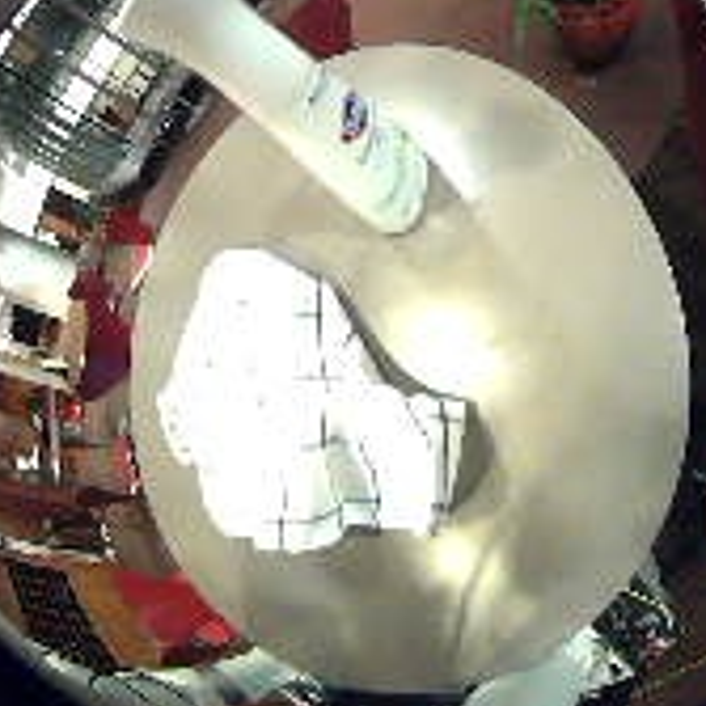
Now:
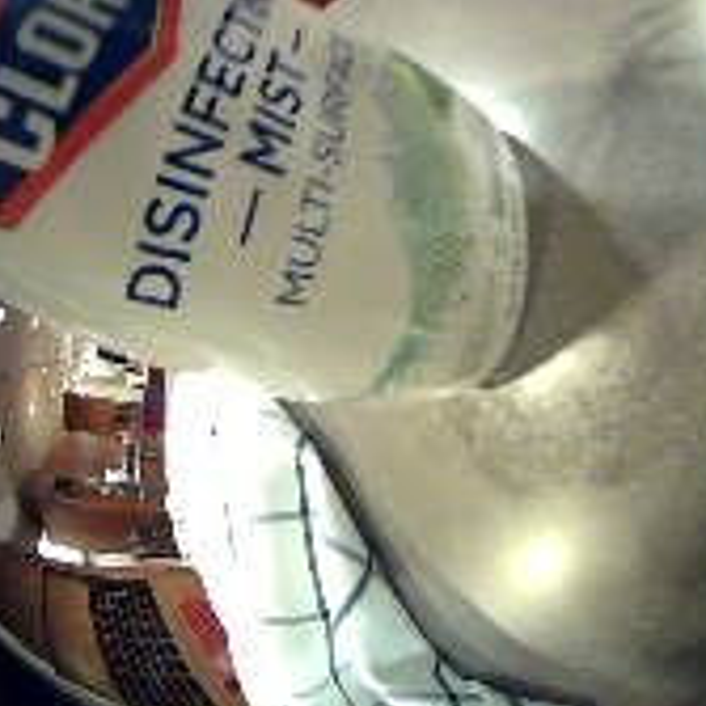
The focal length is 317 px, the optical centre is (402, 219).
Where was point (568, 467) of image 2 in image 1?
[437, 255]
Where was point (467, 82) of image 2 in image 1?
[414, 130]
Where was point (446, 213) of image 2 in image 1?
[405, 166]
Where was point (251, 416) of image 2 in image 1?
[289, 275]
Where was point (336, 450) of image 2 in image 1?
[337, 285]
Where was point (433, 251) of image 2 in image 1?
[401, 173]
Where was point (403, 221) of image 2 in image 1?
[397, 164]
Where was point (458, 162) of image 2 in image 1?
[409, 156]
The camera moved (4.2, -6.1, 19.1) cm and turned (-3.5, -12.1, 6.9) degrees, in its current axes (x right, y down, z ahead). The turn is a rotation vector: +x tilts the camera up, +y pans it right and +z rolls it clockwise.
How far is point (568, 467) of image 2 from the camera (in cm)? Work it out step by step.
In image 1: (437, 255)
Lens distortion: too large to triangulate
Depth by eye ≈ 6.7 cm
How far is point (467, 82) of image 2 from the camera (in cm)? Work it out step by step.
In image 1: (414, 130)
Lens distortion: too large to triangulate
Depth by eye ≈ 13.2 cm
